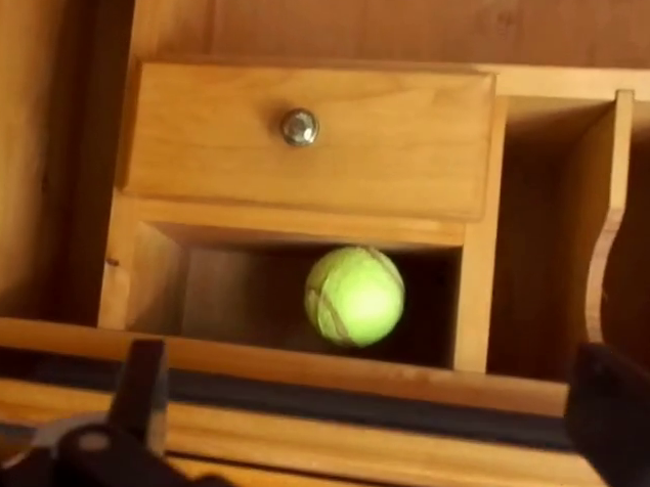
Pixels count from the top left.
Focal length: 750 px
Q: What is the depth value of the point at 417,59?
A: 58.8 centimeters
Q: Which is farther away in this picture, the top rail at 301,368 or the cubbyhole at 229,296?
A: the cubbyhole
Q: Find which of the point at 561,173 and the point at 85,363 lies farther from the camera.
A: the point at 561,173
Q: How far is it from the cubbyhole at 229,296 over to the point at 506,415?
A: 23.4 centimeters
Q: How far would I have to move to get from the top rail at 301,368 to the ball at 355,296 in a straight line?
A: 5.6 centimeters
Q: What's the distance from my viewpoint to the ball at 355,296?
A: 46.1 centimeters
